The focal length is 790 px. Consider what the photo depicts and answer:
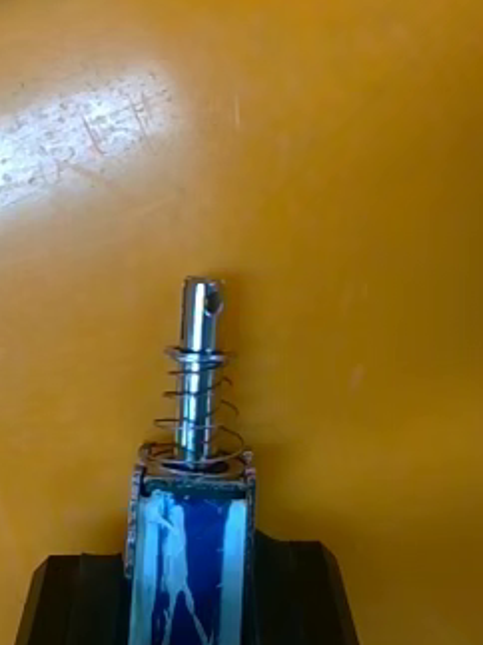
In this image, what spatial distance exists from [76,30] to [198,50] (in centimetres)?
1.7

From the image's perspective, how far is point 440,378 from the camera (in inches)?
4.24

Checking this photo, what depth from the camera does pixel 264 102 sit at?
103 millimetres

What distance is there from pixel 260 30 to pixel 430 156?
28mm

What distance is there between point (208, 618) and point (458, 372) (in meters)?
0.044

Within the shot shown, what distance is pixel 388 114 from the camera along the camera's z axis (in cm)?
10.3

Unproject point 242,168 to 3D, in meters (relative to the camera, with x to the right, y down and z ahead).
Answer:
(0.000, -0.021, 0.104)

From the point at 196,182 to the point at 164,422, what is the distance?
0.033 meters

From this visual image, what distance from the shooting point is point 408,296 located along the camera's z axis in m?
0.106

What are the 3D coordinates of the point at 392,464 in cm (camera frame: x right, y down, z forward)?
(2.0, 1.8, 11.0)

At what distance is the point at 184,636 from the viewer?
0.320 feet

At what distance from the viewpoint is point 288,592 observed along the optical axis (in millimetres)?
97

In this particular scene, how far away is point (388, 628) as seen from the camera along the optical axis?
11.3 cm

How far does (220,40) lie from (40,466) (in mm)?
64

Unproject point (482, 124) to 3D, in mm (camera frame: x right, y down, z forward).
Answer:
(32, -26, 102)

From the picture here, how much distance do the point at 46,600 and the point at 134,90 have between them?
0.064 metres

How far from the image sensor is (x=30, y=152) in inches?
4.14

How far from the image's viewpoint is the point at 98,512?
11.3cm
